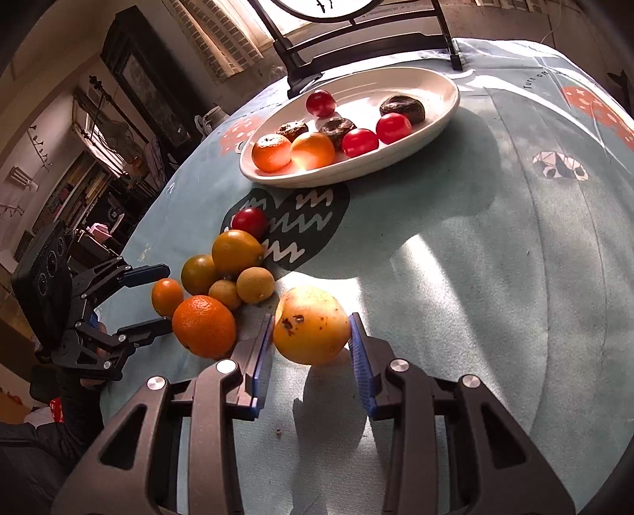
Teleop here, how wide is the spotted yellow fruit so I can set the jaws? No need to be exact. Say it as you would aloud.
Thirty-four millimetres

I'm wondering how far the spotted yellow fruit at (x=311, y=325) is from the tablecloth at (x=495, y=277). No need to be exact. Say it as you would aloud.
Ninety-eight millimetres

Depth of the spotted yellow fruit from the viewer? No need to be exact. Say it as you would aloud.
Ninety-nine millimetres

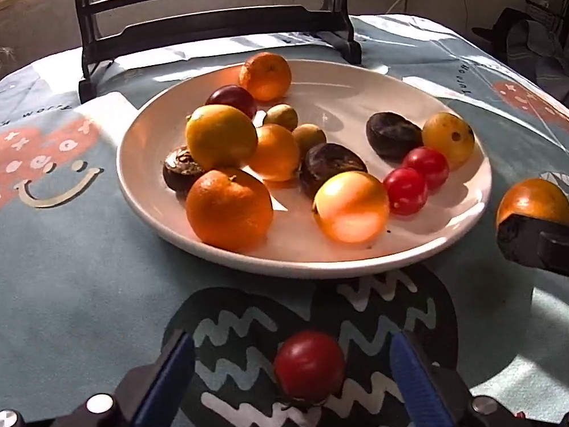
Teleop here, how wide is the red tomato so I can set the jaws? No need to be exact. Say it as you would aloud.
Twenty-eight millimetres

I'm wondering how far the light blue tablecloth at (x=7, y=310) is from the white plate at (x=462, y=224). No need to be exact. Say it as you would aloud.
Two hundred sixty millimetres

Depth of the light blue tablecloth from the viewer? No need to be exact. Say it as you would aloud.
One hundred fifty-four millimetres

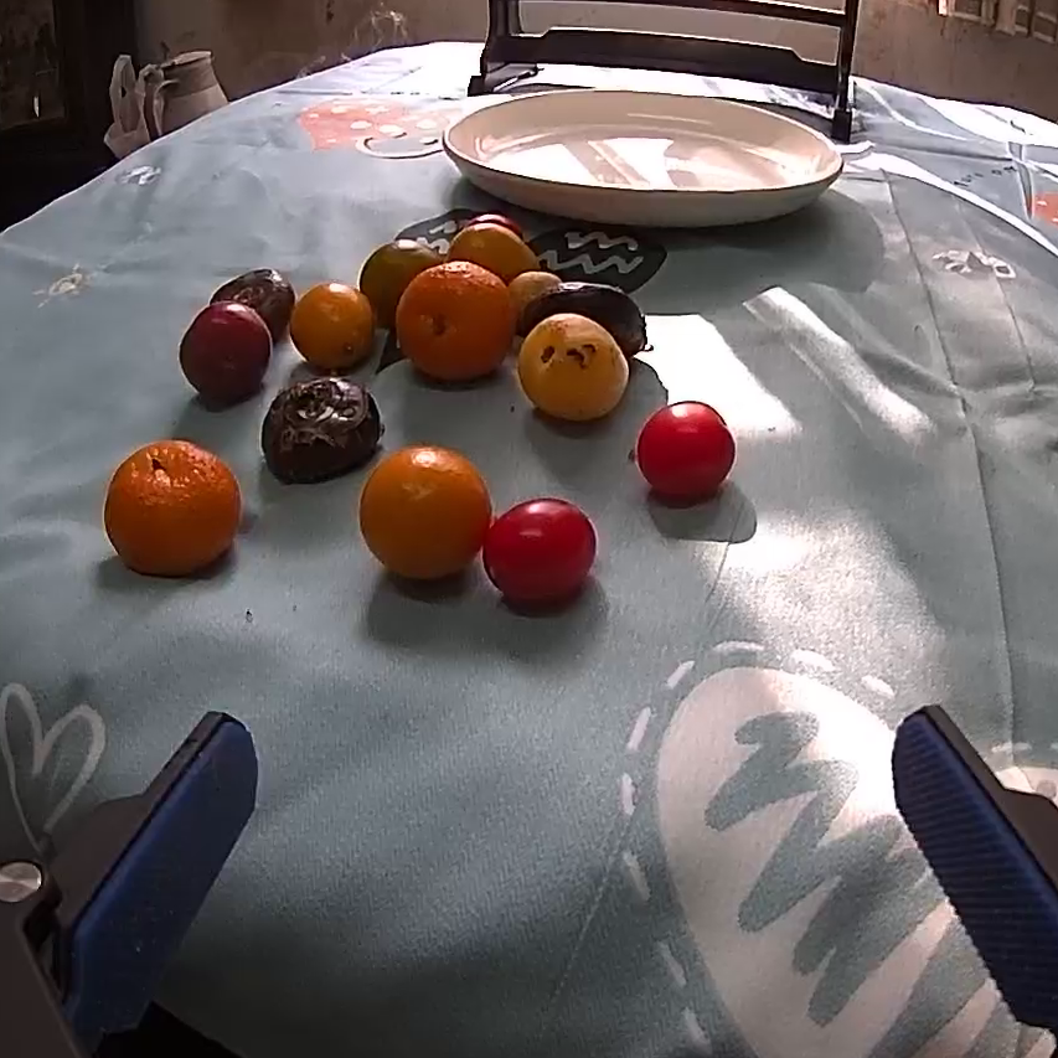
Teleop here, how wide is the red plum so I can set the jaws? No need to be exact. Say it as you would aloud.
Thirty-one millimetres

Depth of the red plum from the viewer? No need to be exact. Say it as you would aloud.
Two hundred two millimetres

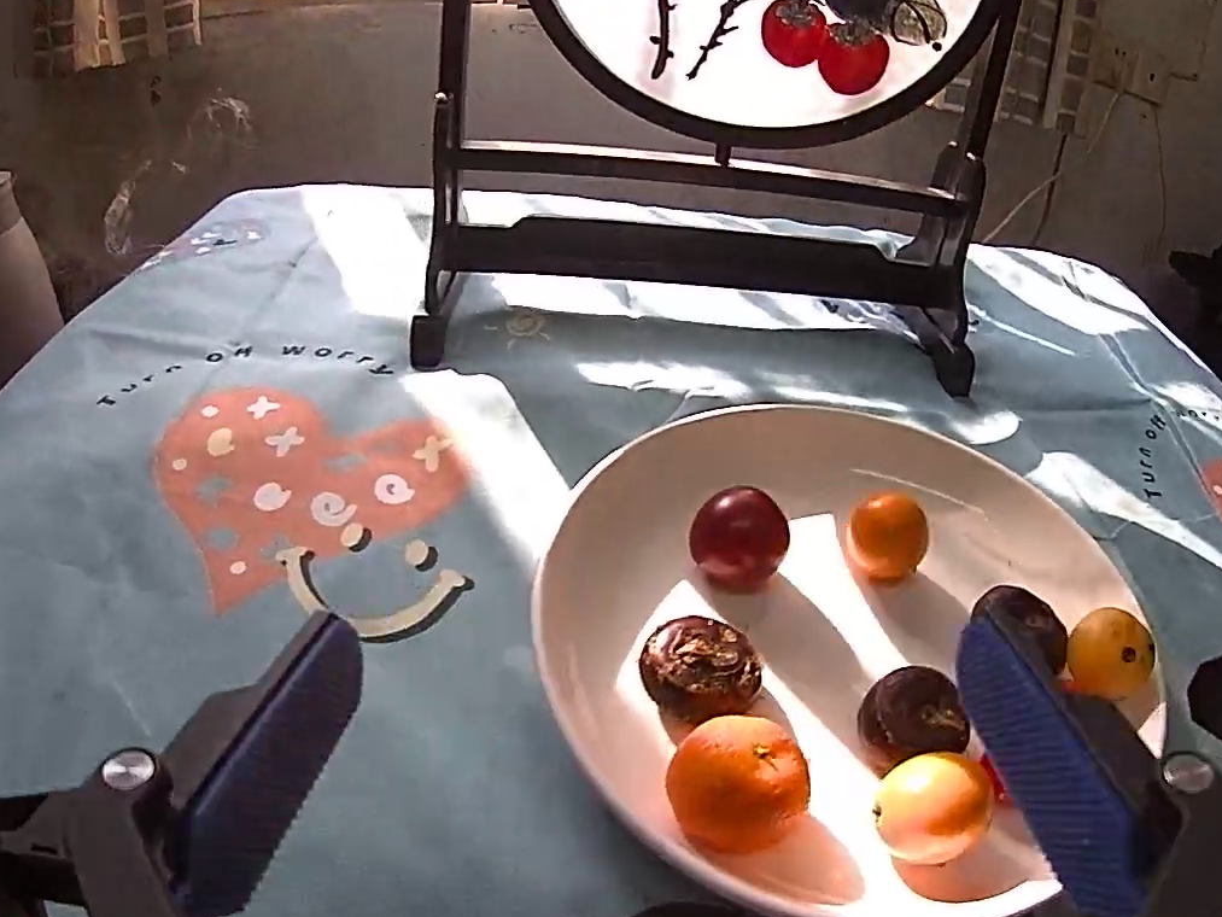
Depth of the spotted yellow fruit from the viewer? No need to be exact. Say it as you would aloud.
Two hundred thirty-six millimetres

